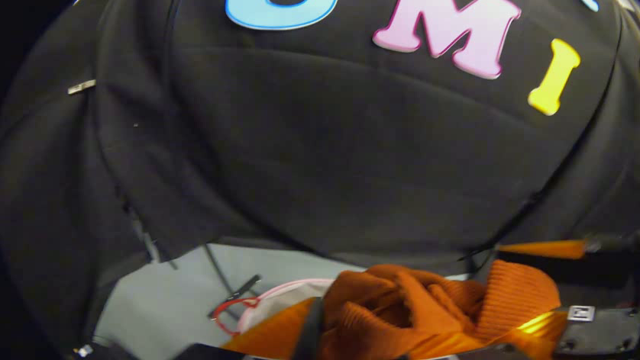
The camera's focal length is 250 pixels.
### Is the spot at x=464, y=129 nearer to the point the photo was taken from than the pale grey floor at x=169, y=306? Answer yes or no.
Yes

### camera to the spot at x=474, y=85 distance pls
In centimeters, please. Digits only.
50.6

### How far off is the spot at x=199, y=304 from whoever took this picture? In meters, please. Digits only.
0.828

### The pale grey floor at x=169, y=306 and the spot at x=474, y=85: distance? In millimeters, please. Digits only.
1455

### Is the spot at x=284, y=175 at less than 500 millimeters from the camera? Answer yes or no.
No

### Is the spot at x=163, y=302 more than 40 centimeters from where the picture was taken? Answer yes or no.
Yes

